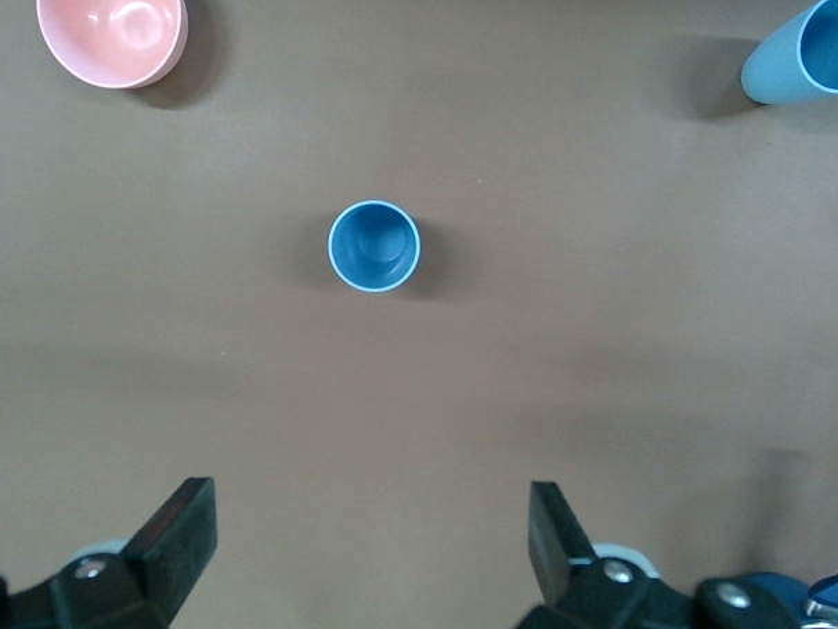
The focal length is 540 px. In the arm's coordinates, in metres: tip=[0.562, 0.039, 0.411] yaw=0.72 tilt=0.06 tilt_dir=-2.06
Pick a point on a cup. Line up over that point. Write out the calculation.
Cup: pixel (374, 235)
Where the gripper would land: (422, 301)
Error right in the picture ≈ -0.049 m
Error up in the picture ≈ 0.071 m
Picture right, in the arm's axes = (cos(yaw), sin(yaw)) = (cos(0.72), sin(0.72)) = (0.752, 0.659)
Picture up, in the arm's axes = (-sin(yaw), cos(yaw)) = (-0.659, 0.752)
Move = error right × picture right + error up × picture up = -0.049 × (0.752, 0.659) + 0.071 × (-0.659, 0.752) = (-0.084, 0.021) m
Goal = tip + move = (0.562, 0.039) + (-0.084, 0.021) = (0.478, 0.060) m
Length of the move = √((-0.084)² + 0.021²) = 0.087 m
Already lined up (within 0.02 m)? 0.087 ≥ 0.02, so no
